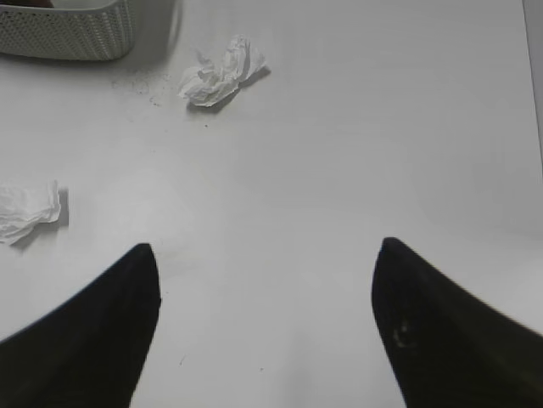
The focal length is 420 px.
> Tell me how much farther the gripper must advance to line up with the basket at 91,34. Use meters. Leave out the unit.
0.303
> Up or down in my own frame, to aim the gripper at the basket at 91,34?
up
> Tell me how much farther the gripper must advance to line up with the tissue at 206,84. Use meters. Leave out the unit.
0.310
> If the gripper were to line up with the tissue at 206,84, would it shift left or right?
left
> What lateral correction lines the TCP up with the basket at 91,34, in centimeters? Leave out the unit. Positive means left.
15.3
